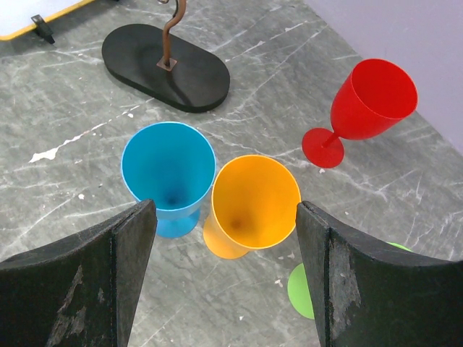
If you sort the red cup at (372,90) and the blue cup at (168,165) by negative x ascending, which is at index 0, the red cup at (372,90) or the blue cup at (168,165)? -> The red cup
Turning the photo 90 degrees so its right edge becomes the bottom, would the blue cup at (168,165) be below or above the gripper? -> Above
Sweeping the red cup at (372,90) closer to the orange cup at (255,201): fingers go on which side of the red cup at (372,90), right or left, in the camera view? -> Right
